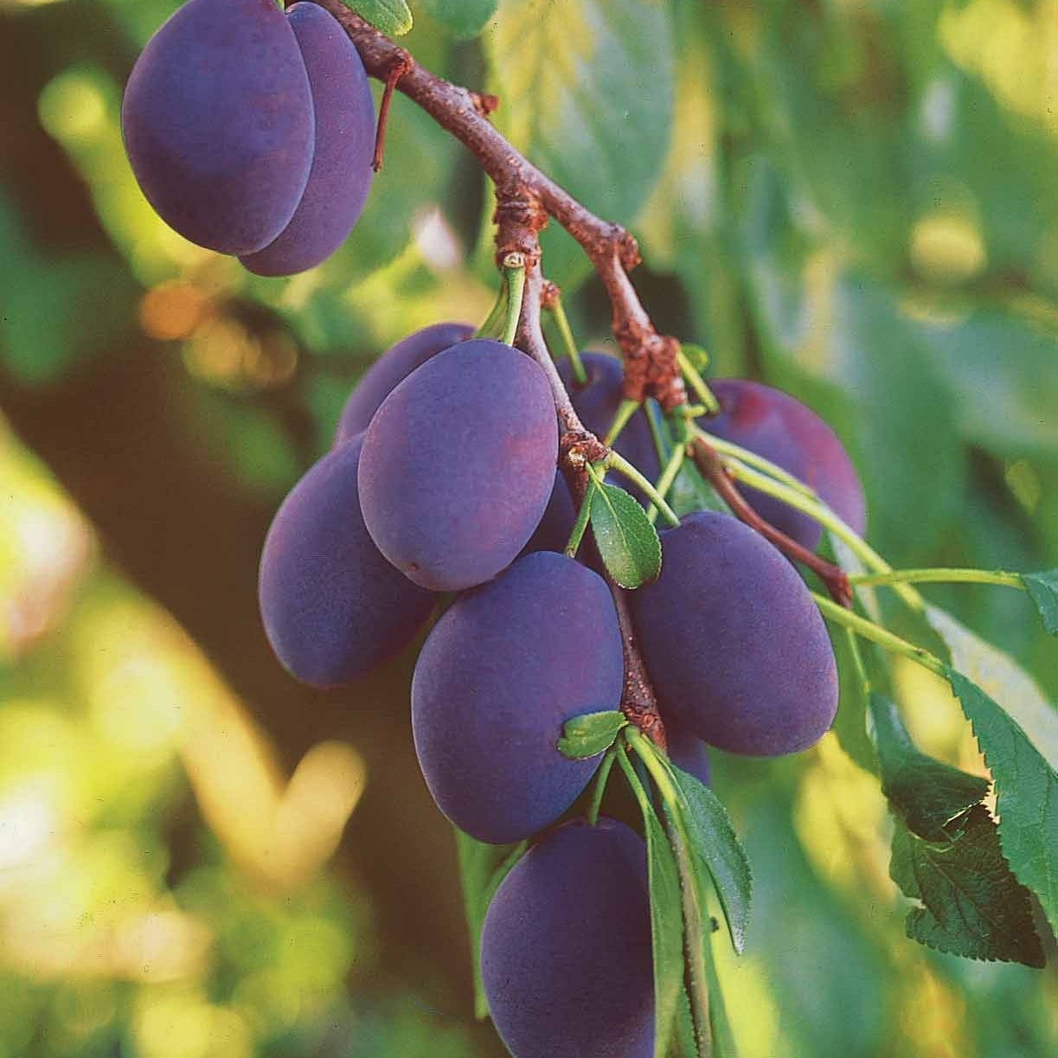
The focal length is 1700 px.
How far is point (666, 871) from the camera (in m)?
0.282
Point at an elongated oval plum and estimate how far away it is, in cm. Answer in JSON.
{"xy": [516, 695], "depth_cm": 28.0}
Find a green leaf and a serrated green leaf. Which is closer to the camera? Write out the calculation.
Green leaf: at (480, 893), depth: about 35.0 cm
Serrated green leaf: at (716, 850), depth: about 28.3 cm
Comparison: 28.3 < 35.0
Closer to the camera: serrated green leaf
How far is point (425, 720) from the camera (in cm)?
28.7
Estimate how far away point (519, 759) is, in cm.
28.0
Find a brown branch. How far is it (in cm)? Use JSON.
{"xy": [573, 465], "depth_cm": 30.5}
